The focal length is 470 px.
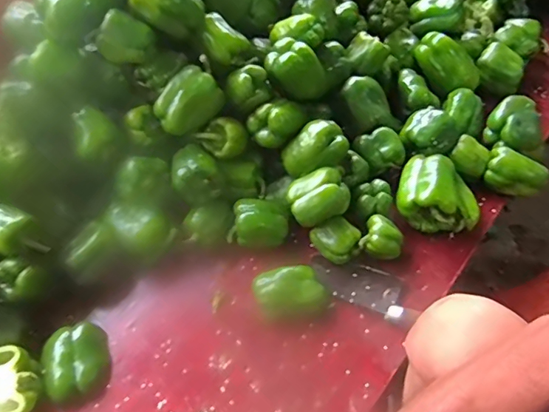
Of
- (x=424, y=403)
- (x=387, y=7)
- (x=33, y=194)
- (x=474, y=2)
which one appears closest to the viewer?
(x=424, y=403)

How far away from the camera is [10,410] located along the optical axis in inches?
20.40

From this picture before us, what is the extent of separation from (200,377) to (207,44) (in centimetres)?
44.1

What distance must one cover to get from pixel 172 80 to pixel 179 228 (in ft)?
0.650

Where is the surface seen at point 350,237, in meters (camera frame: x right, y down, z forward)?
(0.106, 0.045, 0.652)

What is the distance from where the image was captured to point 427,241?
693 millimetres

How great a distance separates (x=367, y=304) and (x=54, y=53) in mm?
518

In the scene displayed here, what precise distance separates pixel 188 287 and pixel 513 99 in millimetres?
593

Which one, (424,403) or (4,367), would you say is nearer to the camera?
(424,403)

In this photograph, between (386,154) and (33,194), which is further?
(386,154)

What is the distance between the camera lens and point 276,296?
60.1cm

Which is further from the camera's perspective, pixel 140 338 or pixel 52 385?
pixel 140 338

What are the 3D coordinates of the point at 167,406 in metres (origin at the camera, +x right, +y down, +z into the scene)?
(-0.128, 0.240, 0.555)

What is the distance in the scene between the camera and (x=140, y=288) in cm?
65.9

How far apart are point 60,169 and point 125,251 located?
138mm

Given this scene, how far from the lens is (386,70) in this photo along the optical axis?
0.820m

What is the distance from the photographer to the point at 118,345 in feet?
1.999

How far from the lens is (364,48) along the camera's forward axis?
757 millimetres

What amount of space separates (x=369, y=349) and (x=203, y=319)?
221mm

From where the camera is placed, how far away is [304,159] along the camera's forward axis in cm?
66.3

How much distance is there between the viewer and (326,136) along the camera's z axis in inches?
25.96

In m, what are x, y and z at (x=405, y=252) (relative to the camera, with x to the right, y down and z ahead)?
(0.189, 0.068, 0.673)

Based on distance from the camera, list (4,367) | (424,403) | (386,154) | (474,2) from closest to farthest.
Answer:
(424,403)
(4,367)
(386,154)
(474,2)
